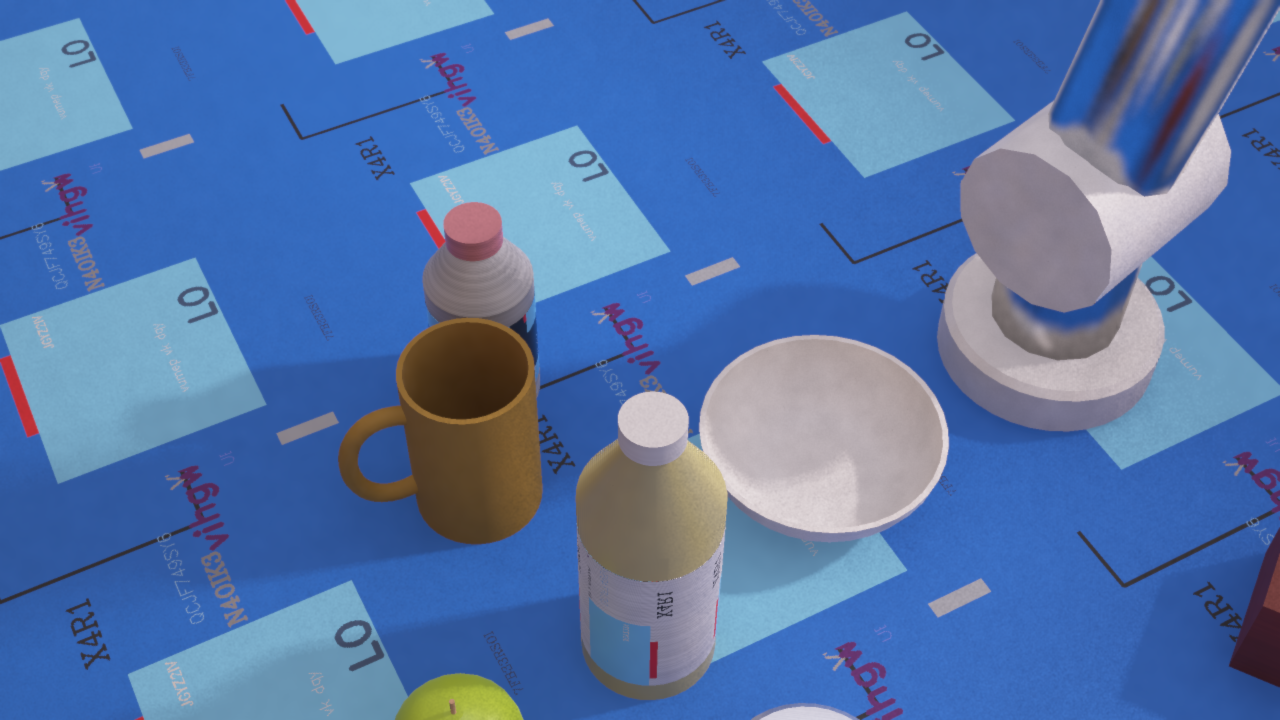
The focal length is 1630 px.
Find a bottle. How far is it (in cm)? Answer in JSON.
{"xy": [650, 553], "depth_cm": 71.1}
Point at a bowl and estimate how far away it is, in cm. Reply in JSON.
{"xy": [824, 437], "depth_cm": 91.0}
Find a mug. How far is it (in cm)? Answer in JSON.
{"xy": [460, 457], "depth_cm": 80.8}
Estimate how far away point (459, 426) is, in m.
0.79
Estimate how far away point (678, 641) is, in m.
0.77
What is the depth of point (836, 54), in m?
1.13
